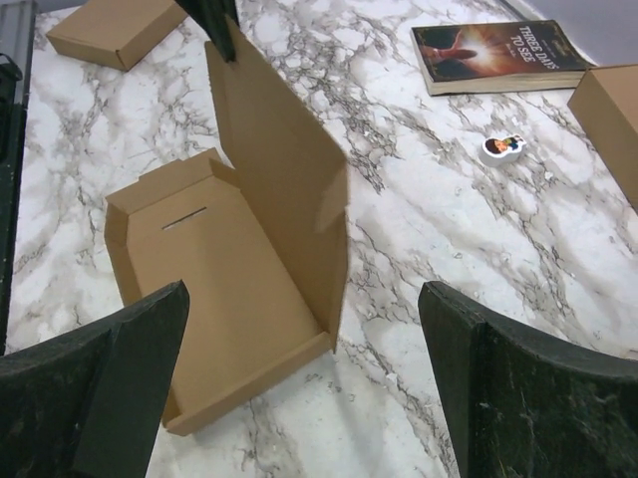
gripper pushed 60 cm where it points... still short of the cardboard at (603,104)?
No
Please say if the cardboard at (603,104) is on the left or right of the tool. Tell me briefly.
Relative to the gripper, the cardboard at (603,104) is on the right.
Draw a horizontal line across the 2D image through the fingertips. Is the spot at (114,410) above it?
No.
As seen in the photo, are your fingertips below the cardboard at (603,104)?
Yes.
